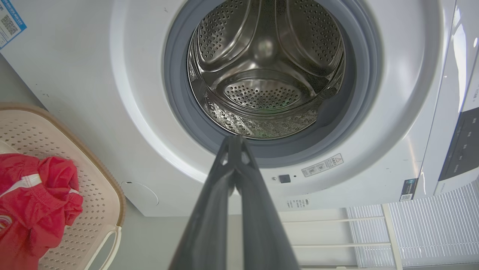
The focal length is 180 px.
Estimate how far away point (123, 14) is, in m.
0.265
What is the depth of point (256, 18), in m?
0.562
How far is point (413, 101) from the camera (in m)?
0.264
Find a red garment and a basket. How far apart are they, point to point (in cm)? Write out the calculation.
Red garment: at (40, 199), depth ≈ 27.7 cm
Basket: at (35, 136), depth ≈ 31.1 cm
Difference across the image ≈ 10.9 cm
Depth difference = 31.1 − 27.7 = 3.4 cm
Straight-line distance = √(difference across the image² + depth difference²) = √(10.9² + 3.4²) = 11.4 cm
